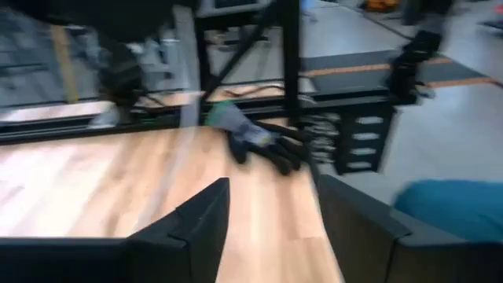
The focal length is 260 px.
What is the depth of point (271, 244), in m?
0.32
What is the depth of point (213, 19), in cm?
81.8
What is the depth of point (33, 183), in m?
0.45
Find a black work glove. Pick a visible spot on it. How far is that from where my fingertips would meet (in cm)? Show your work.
Where the fingertips would meet: pixel (277, 188), depth ≈ 11.0 cm
Black work glove: pixel (285, 153), depth ≈ 43.6 cm
Ahead = object depth - fingertip depth = 43.6 - 11.0 = 32.6 cm
Right of the fingertips ≈ 4.5 cm
Down from the fingertips ≈ -0.2 cm
Distance = √(ahead² + right² + down²) = √(32.6² + 4.5² + (-0.2)²) = 32.9 cm
